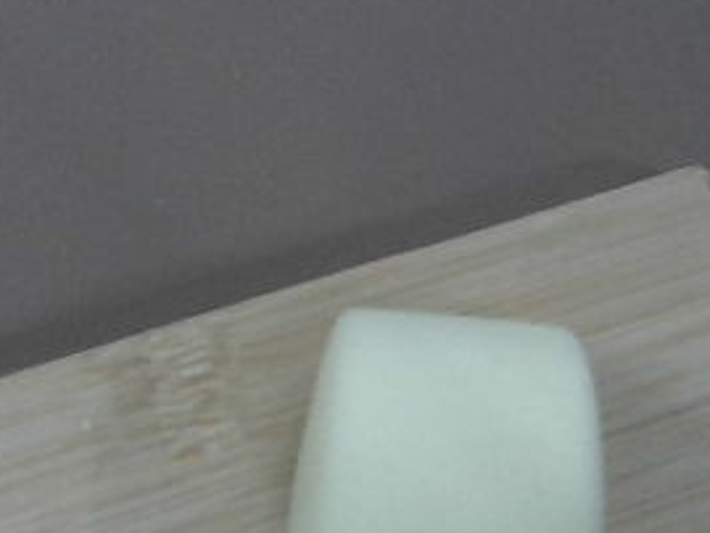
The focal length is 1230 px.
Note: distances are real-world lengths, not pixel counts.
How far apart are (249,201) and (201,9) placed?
0.033 meters

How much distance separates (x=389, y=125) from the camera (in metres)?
0.201

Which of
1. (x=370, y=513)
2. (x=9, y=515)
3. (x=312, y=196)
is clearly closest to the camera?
(x=370, y=513)

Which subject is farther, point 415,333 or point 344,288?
point 344,288

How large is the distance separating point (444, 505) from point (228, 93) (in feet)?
0.291

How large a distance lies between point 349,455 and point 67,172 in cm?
8.4

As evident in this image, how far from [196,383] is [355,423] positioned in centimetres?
4.5

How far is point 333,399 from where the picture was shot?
0.481 feet

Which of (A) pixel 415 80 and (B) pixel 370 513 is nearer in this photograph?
(B) pixel 370 513

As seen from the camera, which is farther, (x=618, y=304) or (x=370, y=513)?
(x=618, y=304)

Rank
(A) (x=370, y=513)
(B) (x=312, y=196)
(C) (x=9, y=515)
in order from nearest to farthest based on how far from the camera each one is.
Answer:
(A) (x=370, y=513)
(C) (x=9, y=515)
(B) (x=312, y=196)

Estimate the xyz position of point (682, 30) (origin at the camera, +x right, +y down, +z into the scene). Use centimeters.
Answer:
(5.5, -4.0, 20.3)

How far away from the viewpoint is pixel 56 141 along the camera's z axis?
0.201 metres

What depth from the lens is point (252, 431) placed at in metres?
0.181

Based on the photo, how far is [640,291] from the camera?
0.600 feet

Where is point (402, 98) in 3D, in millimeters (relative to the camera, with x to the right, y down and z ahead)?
(8, -28, 202)

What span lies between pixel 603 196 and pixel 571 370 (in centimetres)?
4.2

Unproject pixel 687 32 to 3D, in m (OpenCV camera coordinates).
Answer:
(0.056, -0.039, 0.203)

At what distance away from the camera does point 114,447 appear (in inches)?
7.12

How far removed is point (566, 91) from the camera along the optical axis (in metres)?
0.202

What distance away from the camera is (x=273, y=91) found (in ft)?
0.662

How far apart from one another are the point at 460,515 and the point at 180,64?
0.316 feet

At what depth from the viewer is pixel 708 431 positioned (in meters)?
0.182
